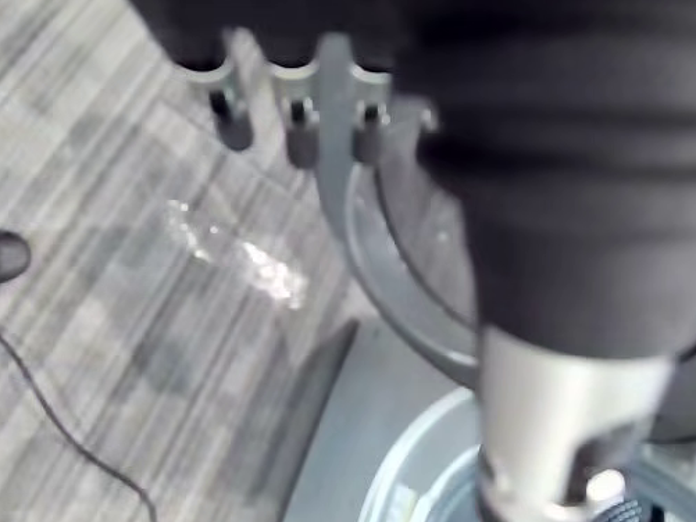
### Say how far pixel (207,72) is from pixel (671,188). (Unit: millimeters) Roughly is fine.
118 mm

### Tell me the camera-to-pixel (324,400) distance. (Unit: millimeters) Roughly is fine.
726 mm

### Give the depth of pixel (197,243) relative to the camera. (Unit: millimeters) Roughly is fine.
613 mm

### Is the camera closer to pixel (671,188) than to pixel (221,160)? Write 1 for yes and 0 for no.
1

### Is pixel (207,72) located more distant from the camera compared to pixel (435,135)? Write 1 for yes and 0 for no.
1

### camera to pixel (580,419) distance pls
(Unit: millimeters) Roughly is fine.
74 mm

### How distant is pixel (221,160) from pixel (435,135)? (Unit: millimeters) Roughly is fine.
627 mm

